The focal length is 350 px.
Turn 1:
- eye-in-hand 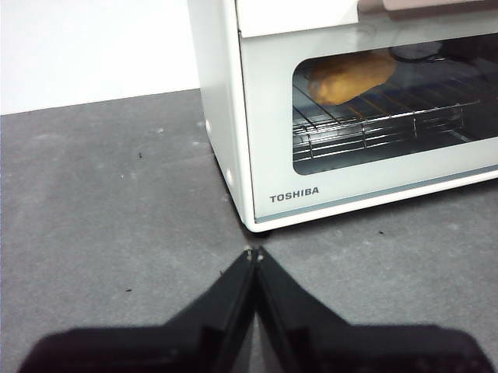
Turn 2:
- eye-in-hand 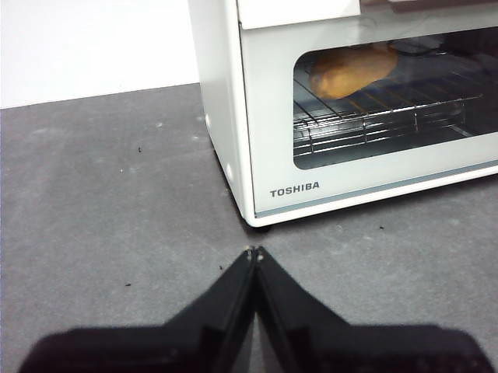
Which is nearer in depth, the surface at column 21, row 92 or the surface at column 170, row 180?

The surface at column 170, row 180.

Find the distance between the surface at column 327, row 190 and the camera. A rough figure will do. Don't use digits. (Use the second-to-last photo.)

Twenty-eight centimetres.

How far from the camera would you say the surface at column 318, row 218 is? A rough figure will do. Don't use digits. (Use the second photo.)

Thirty-three centimetres.

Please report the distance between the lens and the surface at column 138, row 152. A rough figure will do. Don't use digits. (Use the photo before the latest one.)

Forty-eight centimetres.

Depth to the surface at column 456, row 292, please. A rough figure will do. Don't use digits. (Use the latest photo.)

Twenty-five centimetres.

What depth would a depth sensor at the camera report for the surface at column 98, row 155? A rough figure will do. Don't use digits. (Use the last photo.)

Forty-seven centimetres.

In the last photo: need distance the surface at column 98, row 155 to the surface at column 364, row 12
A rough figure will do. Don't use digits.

Thirty-eight centimetres.

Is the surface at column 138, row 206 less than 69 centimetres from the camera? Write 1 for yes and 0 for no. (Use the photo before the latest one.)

1

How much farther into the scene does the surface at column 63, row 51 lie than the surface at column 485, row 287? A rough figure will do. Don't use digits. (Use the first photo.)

Thirty-six centimetres.

